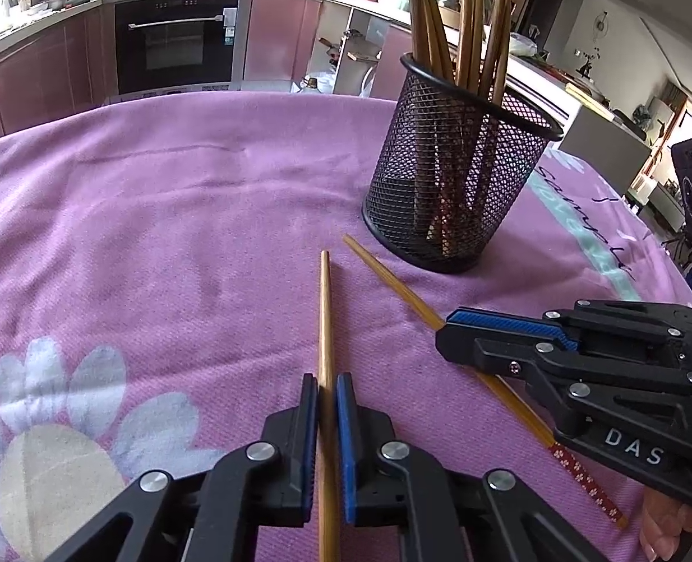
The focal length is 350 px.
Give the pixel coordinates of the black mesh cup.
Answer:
(457,181)

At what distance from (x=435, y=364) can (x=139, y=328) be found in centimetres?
12.6

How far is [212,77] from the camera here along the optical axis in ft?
5.956

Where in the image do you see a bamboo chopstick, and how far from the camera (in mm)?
(327,315), 142 mm

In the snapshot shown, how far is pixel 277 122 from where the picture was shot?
0.245m

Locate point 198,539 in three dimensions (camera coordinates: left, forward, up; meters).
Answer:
(0.026, 0.045, -0.047)

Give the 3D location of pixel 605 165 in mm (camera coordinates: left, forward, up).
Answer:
(-695, 688, 315)

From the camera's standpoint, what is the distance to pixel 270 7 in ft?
5.108

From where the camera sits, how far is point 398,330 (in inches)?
5.96

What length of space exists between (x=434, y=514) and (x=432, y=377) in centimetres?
8.7

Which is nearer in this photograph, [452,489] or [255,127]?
[452,489]

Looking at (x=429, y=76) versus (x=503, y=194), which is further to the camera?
(x=503, y=194)

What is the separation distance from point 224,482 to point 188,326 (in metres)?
0.080

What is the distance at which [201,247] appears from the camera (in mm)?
155

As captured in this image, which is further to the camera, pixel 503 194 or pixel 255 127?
pixel 255 127

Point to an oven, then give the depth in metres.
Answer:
(178,40), 1.509 metres

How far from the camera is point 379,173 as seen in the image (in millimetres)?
178

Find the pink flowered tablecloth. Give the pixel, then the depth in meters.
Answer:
[126,226], 0.152 meters

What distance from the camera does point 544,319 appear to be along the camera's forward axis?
132 mm

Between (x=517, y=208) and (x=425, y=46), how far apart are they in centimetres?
16.6

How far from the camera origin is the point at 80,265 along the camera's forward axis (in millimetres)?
130
